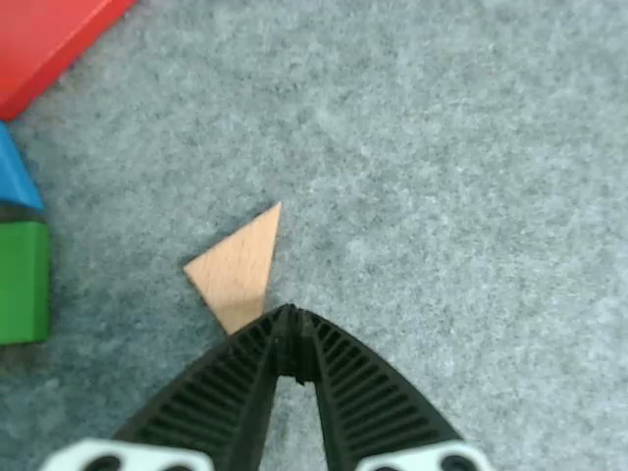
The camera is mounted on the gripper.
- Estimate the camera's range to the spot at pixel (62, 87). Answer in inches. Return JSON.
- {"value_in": 5.7}
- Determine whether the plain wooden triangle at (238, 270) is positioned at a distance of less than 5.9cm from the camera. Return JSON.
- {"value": false}
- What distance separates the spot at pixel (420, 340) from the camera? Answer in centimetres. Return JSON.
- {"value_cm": 13.6}
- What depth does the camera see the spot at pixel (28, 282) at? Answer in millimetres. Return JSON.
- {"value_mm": 126}
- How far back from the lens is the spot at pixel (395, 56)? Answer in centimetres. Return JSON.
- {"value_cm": 14.9}
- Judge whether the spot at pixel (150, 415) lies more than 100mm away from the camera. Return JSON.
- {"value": false}
